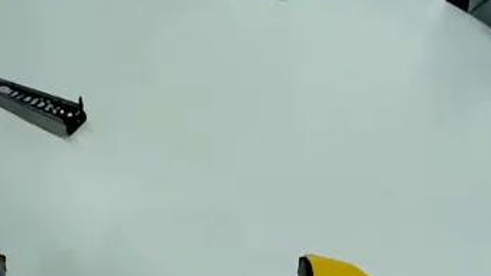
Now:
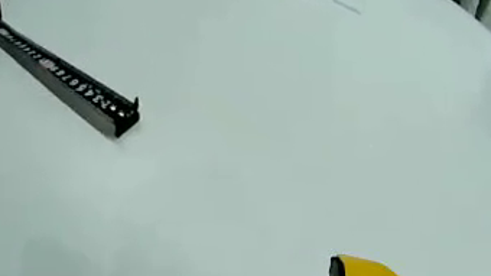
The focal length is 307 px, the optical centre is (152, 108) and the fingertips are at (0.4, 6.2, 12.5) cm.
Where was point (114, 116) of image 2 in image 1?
[64, 117]
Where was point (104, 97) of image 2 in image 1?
[54, 105]
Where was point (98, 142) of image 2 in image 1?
[53, 143]
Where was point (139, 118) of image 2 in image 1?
[87, 117]
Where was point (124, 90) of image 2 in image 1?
[70, 96]
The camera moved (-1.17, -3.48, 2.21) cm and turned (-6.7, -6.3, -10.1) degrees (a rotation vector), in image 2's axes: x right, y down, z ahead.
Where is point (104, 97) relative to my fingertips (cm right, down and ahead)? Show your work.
In image 1: (54, 105)
Lens distortion: small
Corrected for the turn = (54, 105) rotated by (6.7, 6.3, 10.1) degrees = (94, 56)
Disparity in y = 56 − 97 = -41 px
Pixels from centre = 56 − 108 = -52 px
Depth = (focal length × move down − pixels from centre × move ahead) ÷ disparity = (307 × (-3.48) − (-52) × 2.21) ÷ (-41) = (-1068.36 − (-114.92)) ÷ (-41) = -953.44 ÷ (-41) = 23.3 cm
Right of the camera = (x − centre x) × depth ÷ focal length = (104 − 152) × 23.3 ÷ 307 = -3.6 cm
Down from the camera = (y − centre y) × depth ÷ focal length = (97 − 108) × 23.3 ÷ 307 = -0.8 cm
Offset = (right, down, depth) − fingertips = (-3.6, -0.8, 23.3) − (0.4, 6.2, 12.5) = (-4.0, -7.0, 10.8) cm
Would closing now pinch that exact spot? no
